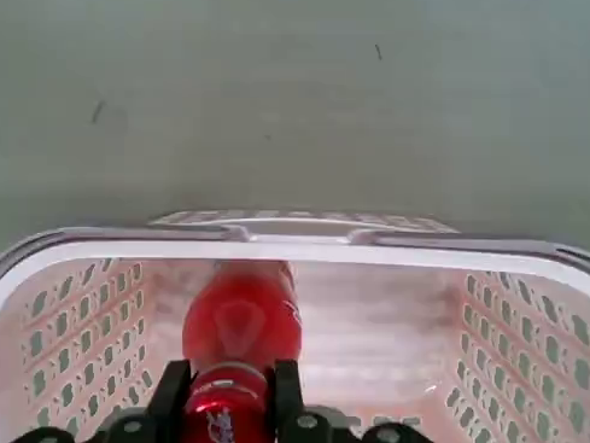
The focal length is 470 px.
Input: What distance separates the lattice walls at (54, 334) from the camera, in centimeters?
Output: Roughly 23.5 centimeters.
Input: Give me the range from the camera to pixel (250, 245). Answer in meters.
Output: I'd say 0.185 meters.
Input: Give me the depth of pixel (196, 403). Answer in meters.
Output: Roughly 0.123 meters.
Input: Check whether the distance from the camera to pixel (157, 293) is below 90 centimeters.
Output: Yes
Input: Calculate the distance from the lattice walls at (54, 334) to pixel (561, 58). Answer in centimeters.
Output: I'd say 35.6 centimeters.
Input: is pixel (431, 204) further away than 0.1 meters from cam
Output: Yes
